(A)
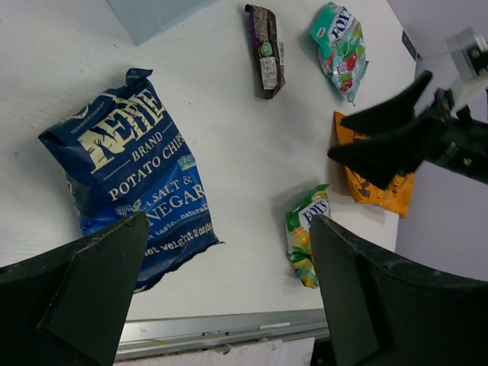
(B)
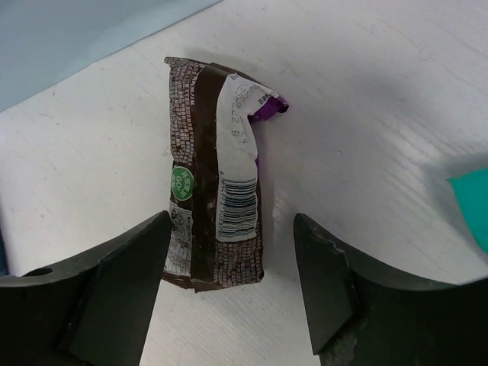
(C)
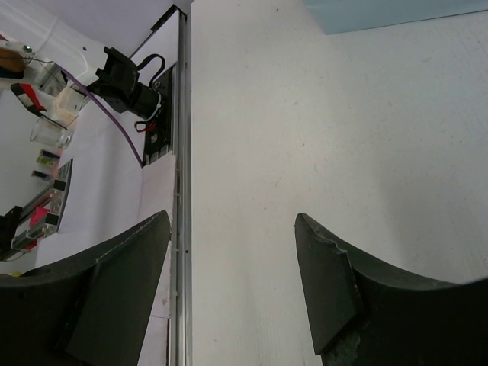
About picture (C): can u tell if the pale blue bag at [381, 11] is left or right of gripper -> Right
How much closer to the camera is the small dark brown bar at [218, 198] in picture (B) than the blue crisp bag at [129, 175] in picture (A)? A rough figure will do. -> 0.11 m
